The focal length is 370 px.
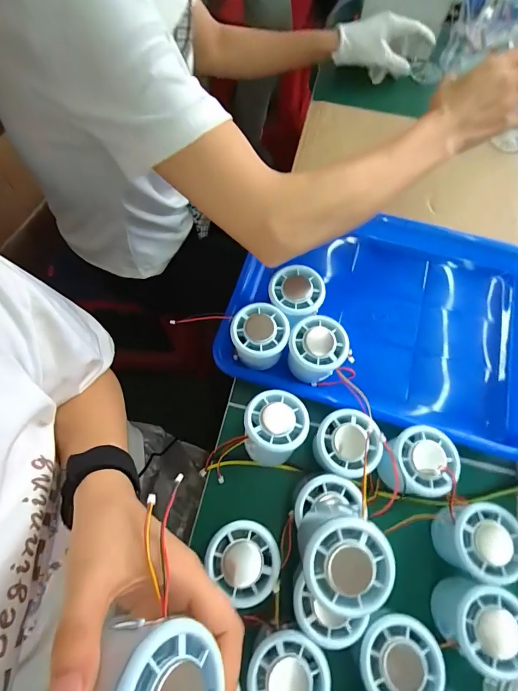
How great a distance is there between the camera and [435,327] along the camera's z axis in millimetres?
439

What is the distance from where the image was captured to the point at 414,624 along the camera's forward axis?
28.0cm

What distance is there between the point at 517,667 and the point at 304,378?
0.882ft

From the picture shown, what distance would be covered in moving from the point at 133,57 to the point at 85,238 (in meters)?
0.361

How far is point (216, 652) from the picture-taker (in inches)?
7.18

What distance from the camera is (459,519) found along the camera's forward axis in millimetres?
309

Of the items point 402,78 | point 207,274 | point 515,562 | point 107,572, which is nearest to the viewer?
point 107,572

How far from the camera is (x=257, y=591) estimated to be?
285 mm

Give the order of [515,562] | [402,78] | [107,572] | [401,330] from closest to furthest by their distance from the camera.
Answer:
[107,572] < [515,562] < [401,330] < [402,78]

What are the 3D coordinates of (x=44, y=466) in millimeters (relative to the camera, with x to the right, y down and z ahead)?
(-158, 89, 277)

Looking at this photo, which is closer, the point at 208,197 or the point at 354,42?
the point at 208,197

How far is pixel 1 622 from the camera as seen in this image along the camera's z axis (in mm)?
225

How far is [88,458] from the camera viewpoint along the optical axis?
27.0 centimetres

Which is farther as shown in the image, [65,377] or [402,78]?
[402,78]

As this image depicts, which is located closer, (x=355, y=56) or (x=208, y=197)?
(x=208, y=197)

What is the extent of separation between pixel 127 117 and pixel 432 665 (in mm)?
468

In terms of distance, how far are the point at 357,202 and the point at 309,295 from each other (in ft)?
0.321

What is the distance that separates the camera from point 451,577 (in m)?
0.342

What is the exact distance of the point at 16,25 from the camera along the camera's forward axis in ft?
0.907

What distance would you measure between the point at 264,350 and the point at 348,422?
0.102 metres

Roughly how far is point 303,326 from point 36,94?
308 mm

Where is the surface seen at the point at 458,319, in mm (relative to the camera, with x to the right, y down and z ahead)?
(250, -33, 461)

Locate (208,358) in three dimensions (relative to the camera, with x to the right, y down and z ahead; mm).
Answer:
(-132, 31, 972)
